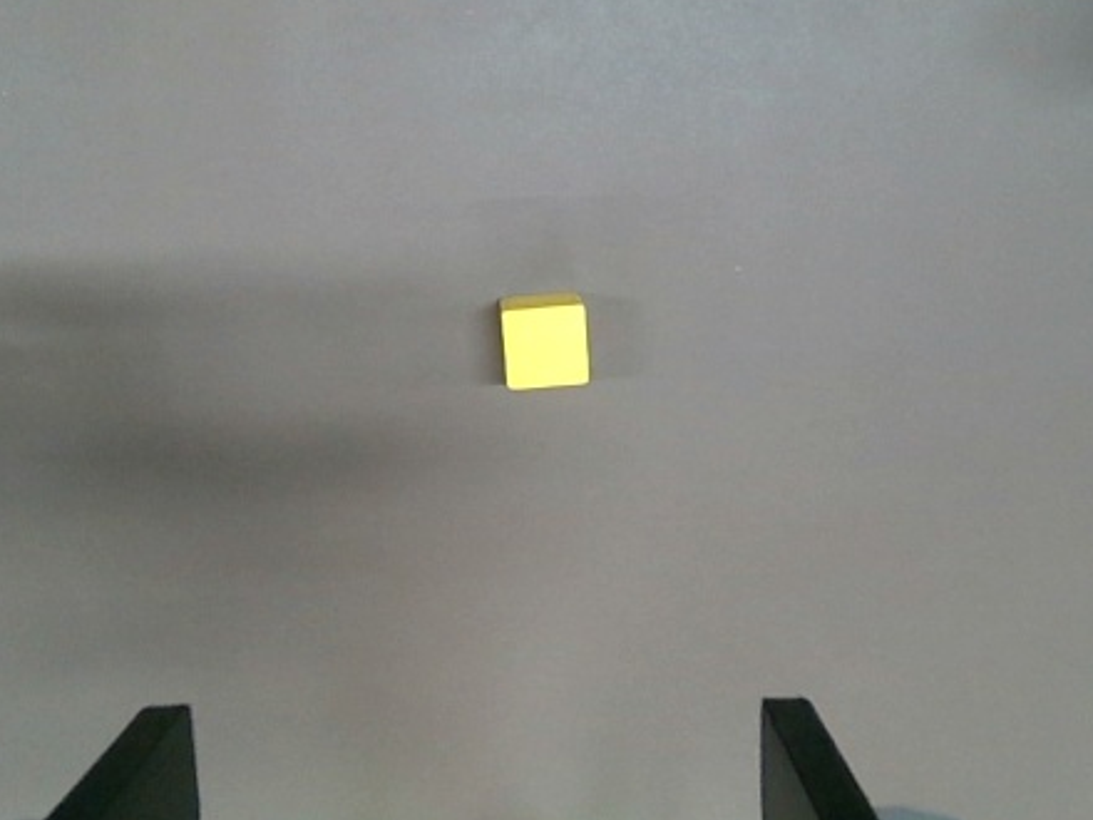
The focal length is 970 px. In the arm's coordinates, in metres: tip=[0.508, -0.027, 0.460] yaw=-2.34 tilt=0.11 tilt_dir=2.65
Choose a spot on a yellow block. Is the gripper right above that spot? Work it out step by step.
Yellow block: pixel (545, 354)
Going straight down, the gripper lands at: (495, 301)
Gap right in the picture ≈ 0.030 m
Gap up in the picture ≈ -0.025 m
Picture right, in the arm's axes = (cos(yaw), sin(yaw)) = (cos(-2.34), sin(-2.34)) = (-0.696, -0.718)
Picture up, in the arm's axes = (-sin(yaw), cos(yaw)) = (0.718, -0.696)
Move = gap right × picture right + gap up × picture up = 0.030 × (-0.696, -0.718) + (-0.025) × (0.718, -0.696) = (-0.039, -0.004) m
Target = tip + move = (0.508, -0.027) + (-0.039, -0.004) = (0.469, -0.031) m
Distance to move = √((-0.039)² + (-0.004)²) = 0.039 m
Lined up (within 0.02 m)? 0.039 ≥ 0.02, so no
